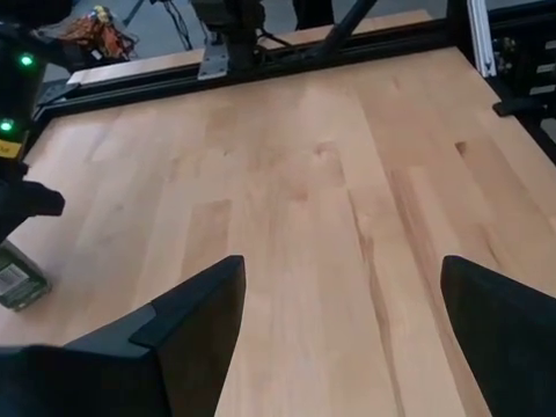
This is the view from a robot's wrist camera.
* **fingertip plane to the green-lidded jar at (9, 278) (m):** 0.23
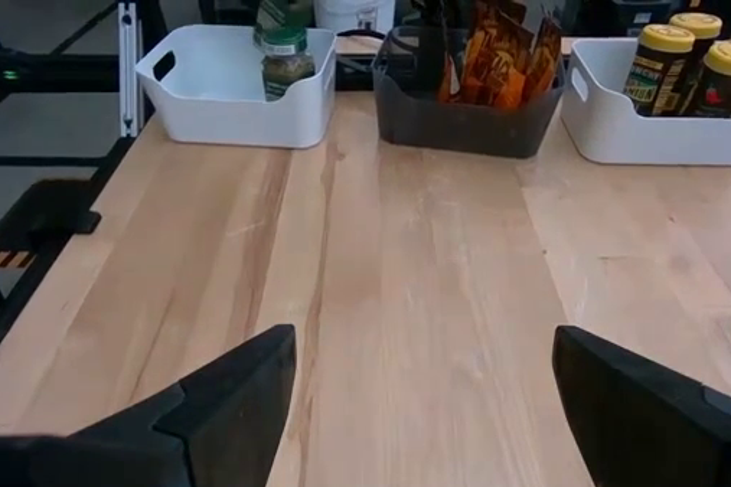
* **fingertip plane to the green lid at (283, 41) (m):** 0.41
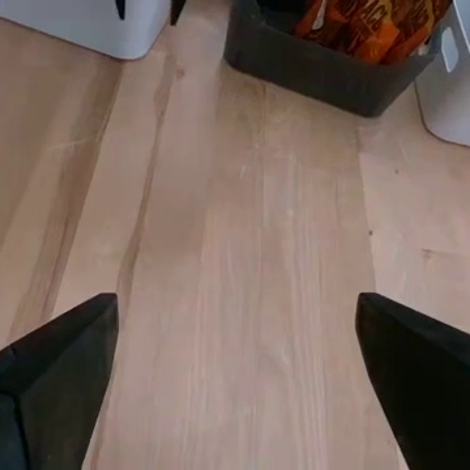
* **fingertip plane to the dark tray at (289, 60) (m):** 0.35
